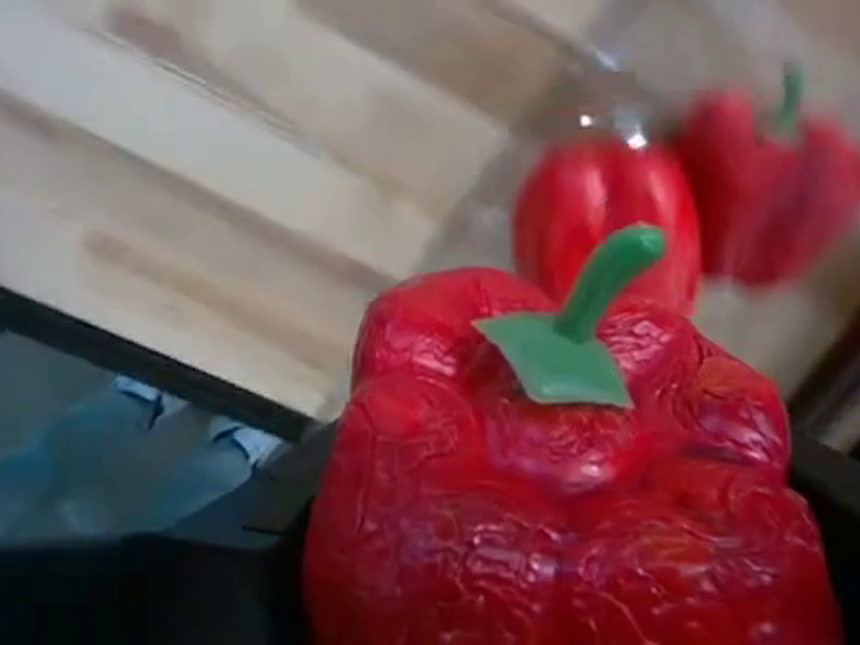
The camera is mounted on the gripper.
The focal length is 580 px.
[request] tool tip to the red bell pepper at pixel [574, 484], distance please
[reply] Roughly 4.4 centimetres
